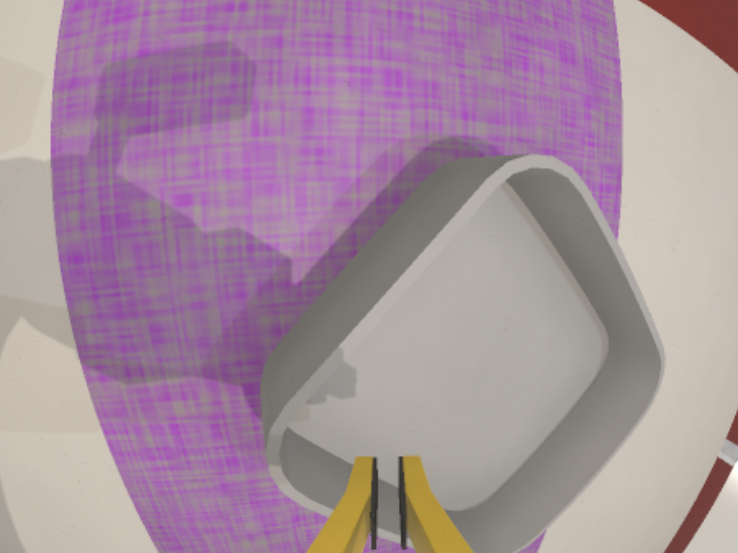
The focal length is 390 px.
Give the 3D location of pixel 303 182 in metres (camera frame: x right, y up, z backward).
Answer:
(-0.029, 0.041, -0.168)

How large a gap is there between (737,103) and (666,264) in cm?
23.5

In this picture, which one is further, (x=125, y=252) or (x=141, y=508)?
(x=141, y=508)

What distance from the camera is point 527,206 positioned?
198mm

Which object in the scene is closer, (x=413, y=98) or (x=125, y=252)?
(x=125, y=252)

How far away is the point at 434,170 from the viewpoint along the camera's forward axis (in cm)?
18.3

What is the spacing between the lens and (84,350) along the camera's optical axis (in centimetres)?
15.4

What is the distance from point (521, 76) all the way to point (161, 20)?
7.21 inches

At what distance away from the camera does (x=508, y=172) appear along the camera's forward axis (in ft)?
0.442

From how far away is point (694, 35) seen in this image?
109.0cm

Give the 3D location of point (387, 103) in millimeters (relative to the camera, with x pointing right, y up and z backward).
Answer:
(8, 80, -169)

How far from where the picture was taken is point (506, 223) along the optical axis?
198 millimetres

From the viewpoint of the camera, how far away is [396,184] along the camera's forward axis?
0.589 feet

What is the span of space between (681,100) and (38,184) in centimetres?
43.5

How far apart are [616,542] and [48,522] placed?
64.4 cm

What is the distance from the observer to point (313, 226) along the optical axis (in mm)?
173

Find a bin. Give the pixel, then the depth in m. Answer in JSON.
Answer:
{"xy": [470, 355], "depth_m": 0.211}
